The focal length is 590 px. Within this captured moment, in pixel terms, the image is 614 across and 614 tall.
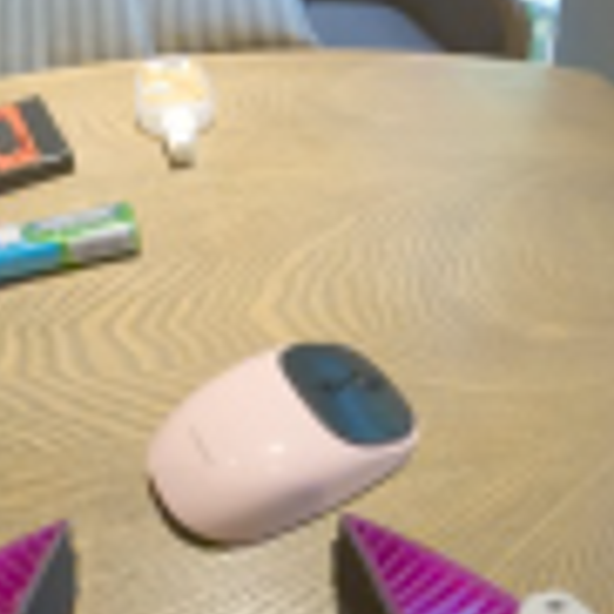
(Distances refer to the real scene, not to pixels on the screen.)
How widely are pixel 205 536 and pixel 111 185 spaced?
0.245m

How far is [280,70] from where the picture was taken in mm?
509

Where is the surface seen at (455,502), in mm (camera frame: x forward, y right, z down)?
(222, 62, 77)

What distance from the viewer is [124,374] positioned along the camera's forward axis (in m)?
0.253

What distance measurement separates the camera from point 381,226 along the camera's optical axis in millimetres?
348

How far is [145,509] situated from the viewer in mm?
207

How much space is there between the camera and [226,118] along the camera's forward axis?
43.4 centimetres

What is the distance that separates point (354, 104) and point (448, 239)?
180mm

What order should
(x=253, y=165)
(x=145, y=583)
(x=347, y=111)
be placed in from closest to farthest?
(x=145, y=583)
(x=253, y=165)
(x=347, y=111)

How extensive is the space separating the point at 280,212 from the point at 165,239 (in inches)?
2.81

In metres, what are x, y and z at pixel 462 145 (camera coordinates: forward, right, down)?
(0.435, 0.124, -0.123)

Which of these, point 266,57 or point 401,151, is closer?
point 401,151

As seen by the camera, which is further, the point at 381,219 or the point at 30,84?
the point at 30,84

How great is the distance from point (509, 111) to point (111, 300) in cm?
39.6

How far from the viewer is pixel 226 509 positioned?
19.4 cm

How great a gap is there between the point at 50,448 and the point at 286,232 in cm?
17.8

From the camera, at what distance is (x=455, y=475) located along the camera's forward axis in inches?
9.11

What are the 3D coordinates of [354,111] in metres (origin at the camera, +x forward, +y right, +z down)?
(0.458, 0.042, -0.156)

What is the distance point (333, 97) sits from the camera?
0.475m

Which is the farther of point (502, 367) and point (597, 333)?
point (597, 333)

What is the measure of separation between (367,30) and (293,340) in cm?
108.0

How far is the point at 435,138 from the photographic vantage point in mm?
438

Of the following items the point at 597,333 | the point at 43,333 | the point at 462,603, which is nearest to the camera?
the point at 462,603
